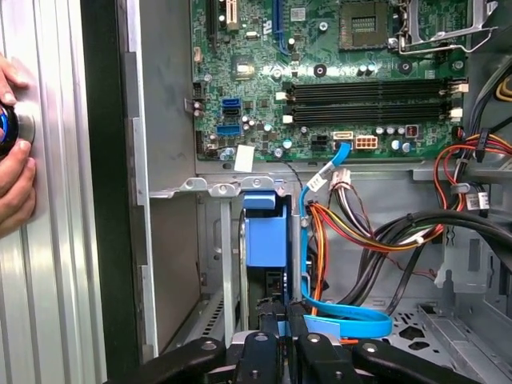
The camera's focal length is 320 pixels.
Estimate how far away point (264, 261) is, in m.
0.168
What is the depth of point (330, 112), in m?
0.287
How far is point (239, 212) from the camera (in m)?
0.177
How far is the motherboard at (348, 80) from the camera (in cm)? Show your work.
Real size ≈ 23.9 cm
Endpoints: (194, 80), (465, 80)
Size in the image = 465 - 194 = 271 px
Distance = focal length * real size / size in the image = 320 * 23.9 / 271 = 28.2 cm
